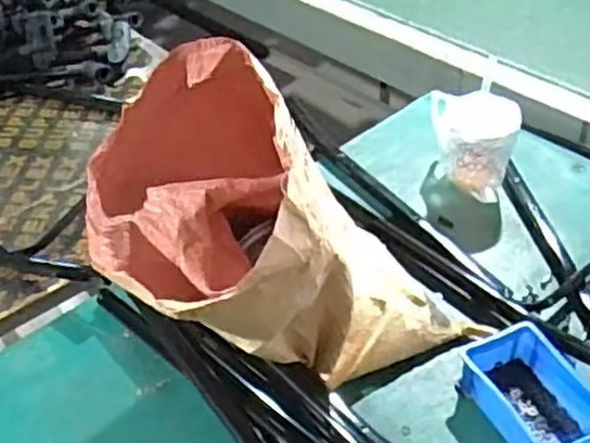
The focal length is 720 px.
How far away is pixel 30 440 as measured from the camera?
2.524 ft

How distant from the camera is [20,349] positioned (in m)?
0.885

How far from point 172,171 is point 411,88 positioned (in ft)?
2.655

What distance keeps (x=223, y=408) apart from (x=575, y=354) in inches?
15.59

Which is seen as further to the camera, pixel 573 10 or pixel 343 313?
pixel 573 10

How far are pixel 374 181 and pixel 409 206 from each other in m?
0.065

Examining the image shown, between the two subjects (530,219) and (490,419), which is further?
(530,219)

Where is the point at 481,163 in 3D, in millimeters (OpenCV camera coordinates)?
(257, -80, 1015)

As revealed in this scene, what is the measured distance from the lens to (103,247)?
26.73 inches

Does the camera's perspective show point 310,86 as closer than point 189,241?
No

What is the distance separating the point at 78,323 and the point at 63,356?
0.048 metres

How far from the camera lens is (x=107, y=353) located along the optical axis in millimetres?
855

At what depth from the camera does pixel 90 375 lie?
2.739 ft

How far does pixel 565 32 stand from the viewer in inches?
57.36

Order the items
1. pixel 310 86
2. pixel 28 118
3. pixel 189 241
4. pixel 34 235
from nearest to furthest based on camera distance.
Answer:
1. pixel 189 241
2. pixel 34 235
3. pixel 28 118
4. pixel 310 86

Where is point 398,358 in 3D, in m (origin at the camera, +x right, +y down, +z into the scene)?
(0.116, 0.154, 0.819)

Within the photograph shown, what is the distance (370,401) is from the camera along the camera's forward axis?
809 mm

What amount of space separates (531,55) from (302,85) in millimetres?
1317

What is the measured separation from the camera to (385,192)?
1049 millimetres

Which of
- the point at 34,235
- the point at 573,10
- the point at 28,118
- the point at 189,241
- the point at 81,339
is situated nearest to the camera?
the point at 189,241

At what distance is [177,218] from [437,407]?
13.73 inches

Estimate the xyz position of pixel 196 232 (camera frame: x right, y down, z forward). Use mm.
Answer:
(-96, 11, 707)

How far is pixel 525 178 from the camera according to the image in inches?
42.34
